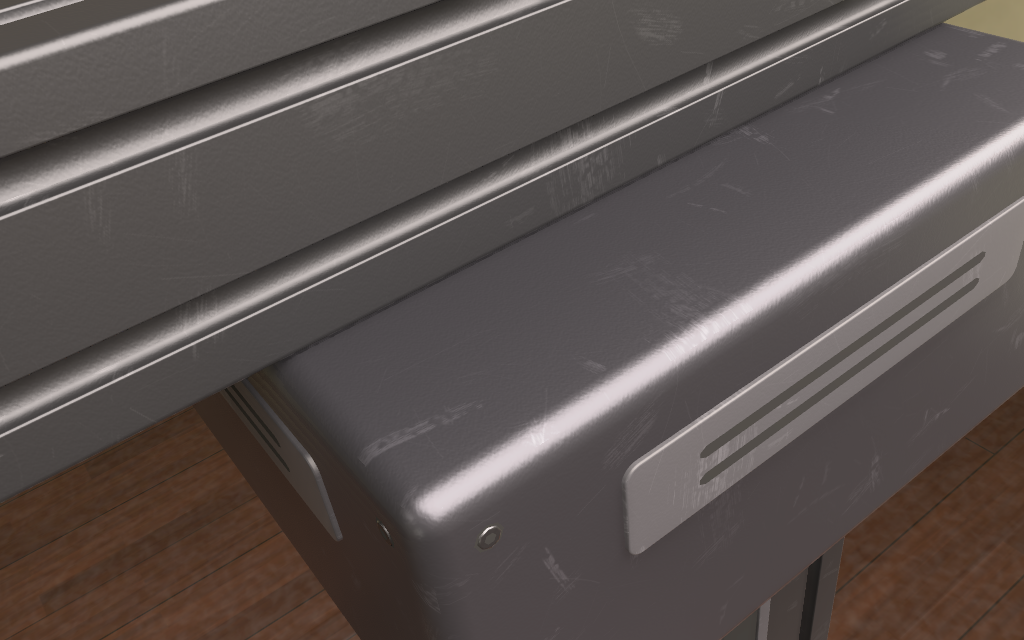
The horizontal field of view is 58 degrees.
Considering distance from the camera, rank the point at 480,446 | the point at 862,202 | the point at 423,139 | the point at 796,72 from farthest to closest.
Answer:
the point at 796,72
the point at 862,202
the point at 423,139
the point at 480,446

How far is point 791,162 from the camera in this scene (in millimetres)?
217

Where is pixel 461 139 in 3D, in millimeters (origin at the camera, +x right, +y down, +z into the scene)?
(-10, -36, 181)

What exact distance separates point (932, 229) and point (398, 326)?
0.121m

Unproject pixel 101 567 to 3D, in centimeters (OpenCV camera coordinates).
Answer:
(-145.6, 87.8, 325.2)

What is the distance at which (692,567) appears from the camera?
20.9cm

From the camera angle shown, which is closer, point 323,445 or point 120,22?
point 120,22

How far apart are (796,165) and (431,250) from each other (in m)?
0.090

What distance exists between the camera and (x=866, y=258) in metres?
0.193

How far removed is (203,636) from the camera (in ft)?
9.765

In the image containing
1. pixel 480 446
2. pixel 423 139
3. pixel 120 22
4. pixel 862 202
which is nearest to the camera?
pixel 120 22

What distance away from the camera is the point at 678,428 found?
0.178m

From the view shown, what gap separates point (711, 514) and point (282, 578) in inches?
123.97

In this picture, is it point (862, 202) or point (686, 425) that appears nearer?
point (686, 425)

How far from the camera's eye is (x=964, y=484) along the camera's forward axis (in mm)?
3106

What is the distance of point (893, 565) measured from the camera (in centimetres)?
289.0

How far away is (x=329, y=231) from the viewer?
0.563 feet

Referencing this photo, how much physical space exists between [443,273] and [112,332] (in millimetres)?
67

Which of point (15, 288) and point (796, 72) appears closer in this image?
point (15, 288)

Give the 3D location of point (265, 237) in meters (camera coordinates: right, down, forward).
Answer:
(-0.044, -0.015, 0.164)

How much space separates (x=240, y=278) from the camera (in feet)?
0.559

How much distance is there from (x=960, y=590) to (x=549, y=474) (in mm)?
3072

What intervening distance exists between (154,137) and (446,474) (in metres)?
0.073
